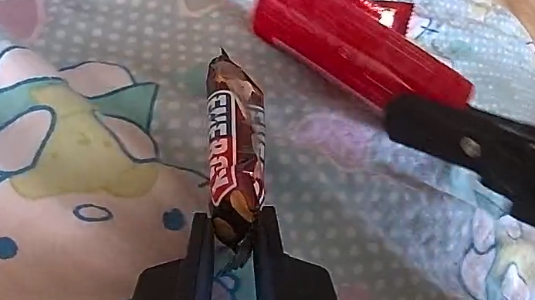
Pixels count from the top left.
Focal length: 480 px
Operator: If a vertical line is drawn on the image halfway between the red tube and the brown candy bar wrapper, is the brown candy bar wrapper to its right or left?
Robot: left
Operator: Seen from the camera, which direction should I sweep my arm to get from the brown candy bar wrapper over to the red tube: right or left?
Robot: right
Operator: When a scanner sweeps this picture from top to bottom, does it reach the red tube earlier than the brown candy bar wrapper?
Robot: yes
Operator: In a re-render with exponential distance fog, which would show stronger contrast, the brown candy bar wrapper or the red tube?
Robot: the brown candy bar wrapper
